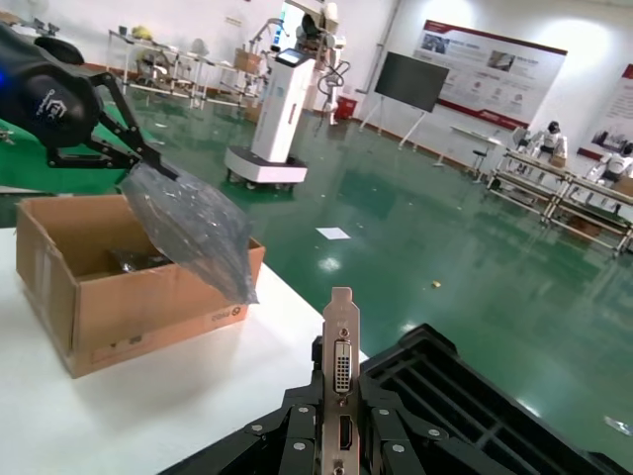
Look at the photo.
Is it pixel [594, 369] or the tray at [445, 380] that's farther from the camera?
The more distant is pixel [594, 369].
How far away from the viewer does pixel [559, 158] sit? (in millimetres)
About 5686 mm from the camera.
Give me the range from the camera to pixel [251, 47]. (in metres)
It's 6.100 m away.
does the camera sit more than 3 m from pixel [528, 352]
Nope
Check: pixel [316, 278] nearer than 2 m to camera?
Nope
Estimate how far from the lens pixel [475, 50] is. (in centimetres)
The camera is 635.1 cm from pixel [475, 50].
